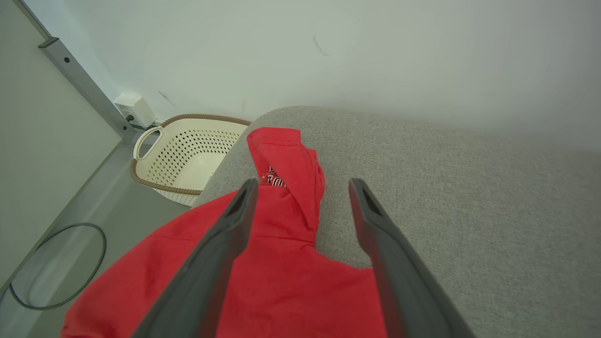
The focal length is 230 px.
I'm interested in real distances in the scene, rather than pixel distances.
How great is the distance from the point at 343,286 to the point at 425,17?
33.2 cm

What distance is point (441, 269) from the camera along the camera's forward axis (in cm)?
16.4

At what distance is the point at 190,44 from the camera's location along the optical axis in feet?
1.46

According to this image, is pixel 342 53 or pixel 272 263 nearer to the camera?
pixel 272 263

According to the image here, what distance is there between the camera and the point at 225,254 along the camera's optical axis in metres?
0.07

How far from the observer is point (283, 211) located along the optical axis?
176 millimetres

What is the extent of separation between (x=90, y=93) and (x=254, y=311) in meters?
0.69

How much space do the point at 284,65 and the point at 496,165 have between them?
34.2 centimetres

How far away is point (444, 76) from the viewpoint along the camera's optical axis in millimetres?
333

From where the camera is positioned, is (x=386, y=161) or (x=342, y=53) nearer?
(x=386, y=161)

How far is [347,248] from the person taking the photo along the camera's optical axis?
18.2cm

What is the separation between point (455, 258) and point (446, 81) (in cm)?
27.8

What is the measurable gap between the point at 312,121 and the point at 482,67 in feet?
0.82

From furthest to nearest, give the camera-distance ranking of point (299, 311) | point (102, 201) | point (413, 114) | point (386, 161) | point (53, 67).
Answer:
1. point (102, 201)
2. point (53, 67)
3. point (413, 114)
4. point (386, 161)
5. point (299, 311)

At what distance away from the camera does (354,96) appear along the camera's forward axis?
0.41 metres

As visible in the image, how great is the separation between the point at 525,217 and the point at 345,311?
17.0 centimetres

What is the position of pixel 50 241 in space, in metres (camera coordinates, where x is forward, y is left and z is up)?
(0.573, 0.666, -0.213)

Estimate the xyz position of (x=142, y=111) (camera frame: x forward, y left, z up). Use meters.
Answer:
(0.644, 0.445, 0.144)

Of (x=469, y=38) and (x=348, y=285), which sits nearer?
(x=348, y=285)

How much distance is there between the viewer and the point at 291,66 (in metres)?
0.41

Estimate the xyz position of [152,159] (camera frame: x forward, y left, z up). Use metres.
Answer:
(0.589, 0.381, 0.005)

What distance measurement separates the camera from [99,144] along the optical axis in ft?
2.00

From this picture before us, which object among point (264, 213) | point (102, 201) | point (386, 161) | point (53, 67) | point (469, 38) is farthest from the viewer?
point (102, 201)
